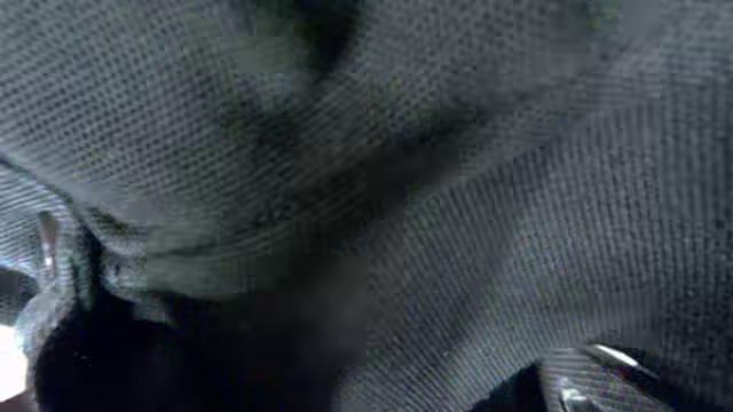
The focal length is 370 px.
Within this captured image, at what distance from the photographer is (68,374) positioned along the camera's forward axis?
0.209ft

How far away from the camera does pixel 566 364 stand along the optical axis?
3.21 inches

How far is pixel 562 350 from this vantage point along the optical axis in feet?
0.268

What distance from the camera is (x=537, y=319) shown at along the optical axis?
0.080 metres

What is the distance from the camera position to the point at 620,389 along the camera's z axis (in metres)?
0.067

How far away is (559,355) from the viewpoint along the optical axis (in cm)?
8.3

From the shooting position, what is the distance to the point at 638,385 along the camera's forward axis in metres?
0.065

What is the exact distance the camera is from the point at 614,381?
0.068 meters

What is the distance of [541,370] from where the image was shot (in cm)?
9.0
